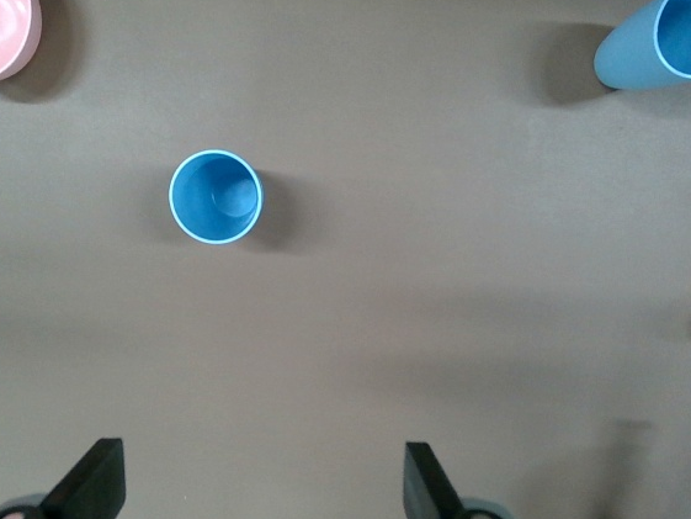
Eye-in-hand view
**Question:** you're the gripper. is the blue cup @ (x=216, y=196) less than 200 mm from your fingertips?
**Answer:** No.

